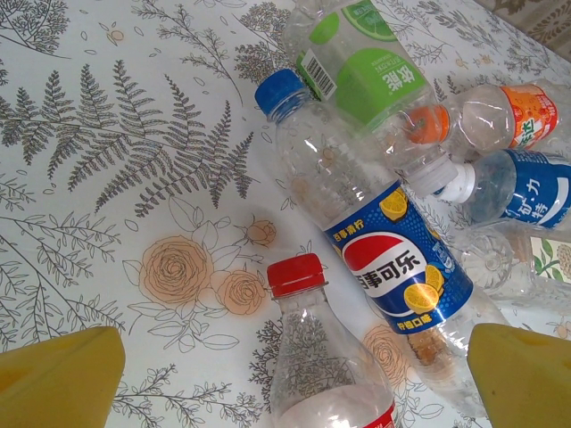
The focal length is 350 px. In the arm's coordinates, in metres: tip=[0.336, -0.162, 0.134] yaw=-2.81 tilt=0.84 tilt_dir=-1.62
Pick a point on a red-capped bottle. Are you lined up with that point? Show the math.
Red-capped bottle: at (308, 356)
Where the gripper would land if lowered straight down: (216, 335)
Offset right in the picture ≈ 0.038 m
Offset up in the picture ≈ -0.010 m
Picture right, in the arm's axes = (cos(yaw), sin(yaw)) = (cos(-2.81), sin(-2.81)) = (-0.946, -0.326)
Picture up, in the arm's axes = (-sin(yaw), cos(yaw)) = (0.326, -0.946)
Move = offset right * picture right + offset up * picture up = 0.038 * (-0.946, -0.326) + (-0.010) * (0.326, -0.946) = (-0.039, -0.003) m
New position = tip + move = (0.336, -0.162) + (-0.039, -0.003) = (0.297, -0.165) m
Distance to move = sqrt((-0.039)^2 + (-0.003)^2) = 0.039 m
Lined up (within 0.02 m)? 0.039 >= 0.02, so no
